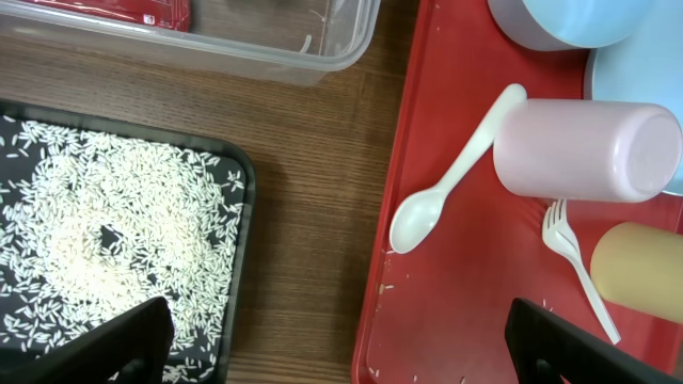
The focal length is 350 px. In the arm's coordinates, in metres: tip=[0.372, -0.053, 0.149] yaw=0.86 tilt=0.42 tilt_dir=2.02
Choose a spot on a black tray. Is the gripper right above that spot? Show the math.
Black tray: pixel (19, 111)
Spot straight below the gripper: (301, 223)
Gap right in the image ≈ -0.173 m
Gap up in the image ≈ 0.074 m
Image right, in the arm's axes = (cos(yaw), sin(yaw)) = (cos(0.86), sin(0.86)) = (0.652, 0.758)
Image up, in the arm's axes = (-sin(yaw), cos(yaw)) = (-0.758, 0.652)
Move = gap right × image right + gap up × image up = -0.173 × (0.652, 0.758) + 0.074 × (-0.758, 0.652) = (-0.169, -0.083) m
Target = tip + move = (0.372, -0.053) + (-0.169, -0.083) = (0.203, -0.136) m
Distance to move = √((-0.169)² + (-0.083)²) = 0.188 m
Lined up (within 0.02 m)? 0.188 ≥ 0.02, so no
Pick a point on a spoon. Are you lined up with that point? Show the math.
Spoon: pixel (418, 212)
Spot straight below the gripper: (301, 223)
Gap right in the image ≈ 0.088 m
Gap up in the image ≈ 0.007 m
Image right, in the arm's axes = (cos(yaw), sin(yaw)) = (cos(0.86), sin(0.86)) = (0.652, 0.758)
Image up, in the arm's axes = (-sin(yaw), cos(yaw)) = (-0.758, 0.652)
Move = gap right × image right + gap up × image up = 0.088 × (0.652, 0.758) + 0.007 × (-0.758, 0.652) = (0.052, 0.071) m
Target = tip + move = (0.372, -0.053) + (0.052, 0.071) = (0.424, 0.018) m
Distance to move = √(0.052² + 0.071²) = 0.088 m
Lined up (within 0.02 m)? 0.088 ≥ 0.02, so no
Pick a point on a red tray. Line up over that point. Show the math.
Red tray: pixel (482, 262)
Spot straight below the gripper: (301, 223)
Gap right in the image ≈ 0.148 m
Gap up in the image ≈ -0.036 m
Image right, in the arm's axes = (cos(yaw), sin(yaw)) = (cos(0.86), sin(0.86)) = (0.652, 0.758)
Image up, in the arm's axes = (-sin(yaw), cos(yaw)) = (-0.758, 0.652)
Move = gap right × image right + gap up × image up = 0.148 × (0.652, 0.758) + (-0.036) × (-0.758, 0.652) = (0.124, 0.089) m
Target = tip + move = (0.372, -0.053) + (0.124, 0.089) = (0.496, 0.036) m
Distance to move = √(0.124² + 0.089²) = 0.153 m
Already lined up (within 0.02 m)? 0.153 ≥ 0.02, so no
